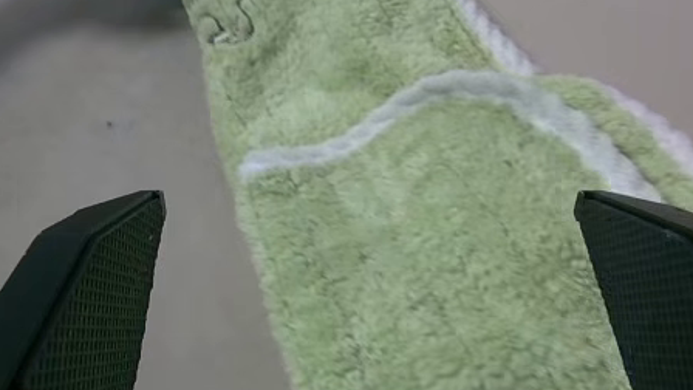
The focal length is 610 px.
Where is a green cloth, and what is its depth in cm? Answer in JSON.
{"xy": [409, 169], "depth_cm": 20.9}
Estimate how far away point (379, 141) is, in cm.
22.1
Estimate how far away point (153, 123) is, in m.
0.267
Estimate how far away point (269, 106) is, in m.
0.251
